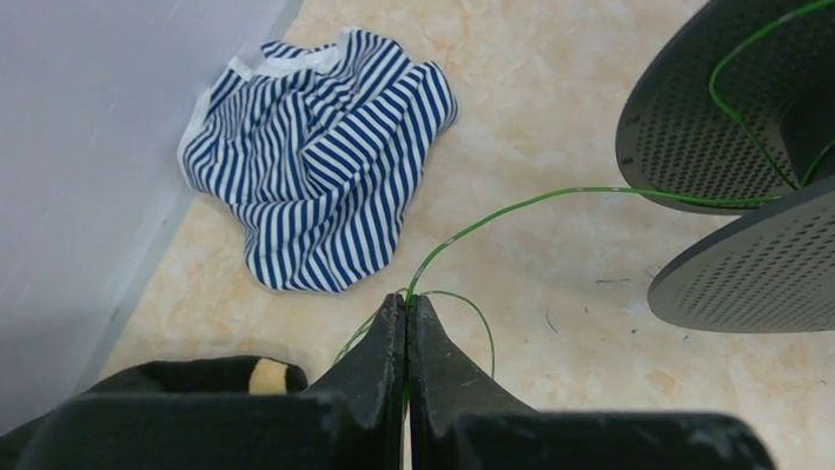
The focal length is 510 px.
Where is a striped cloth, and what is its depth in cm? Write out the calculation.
Position in the image: (315, 127)
Edge pixels: (252, 272), (363, 30)
Apparent span = sqrt((363 - 252)**2 + (272 - 30)**2) = 266 px
True span ~ 23.1 cm
Depth = focal length * true span / apparent span = 510 * 23.1 / 266 = 44.3 cm
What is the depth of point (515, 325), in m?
0.39
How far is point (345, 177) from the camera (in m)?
0.41
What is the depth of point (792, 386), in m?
0.34
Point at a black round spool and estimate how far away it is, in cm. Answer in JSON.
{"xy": [794, 271], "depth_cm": 14.9}
